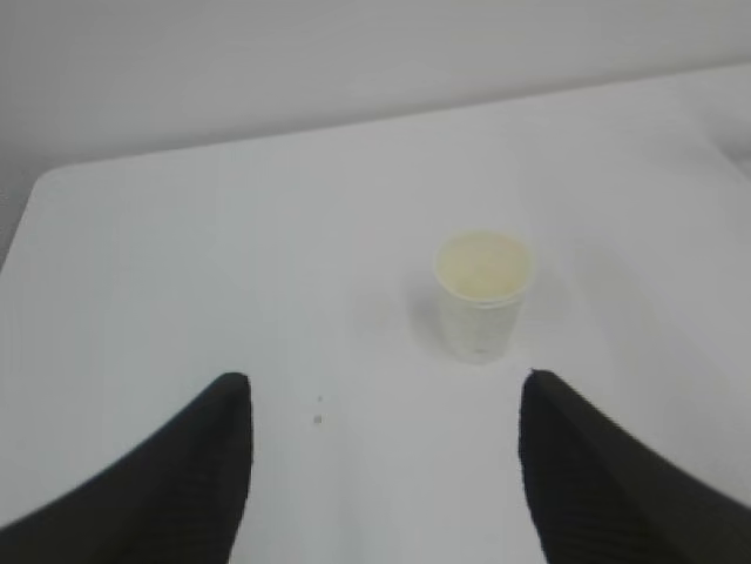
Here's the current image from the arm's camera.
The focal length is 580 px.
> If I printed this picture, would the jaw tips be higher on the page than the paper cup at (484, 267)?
No.
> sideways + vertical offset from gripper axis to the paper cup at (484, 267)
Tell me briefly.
The gripper should go 3.2 in right and 3.7 in down.
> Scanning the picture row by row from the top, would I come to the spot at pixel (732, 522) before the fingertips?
No.
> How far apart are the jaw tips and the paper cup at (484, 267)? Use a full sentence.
From the end effector fingertips to the paper cup at (484, 267) it is 13.7 in.
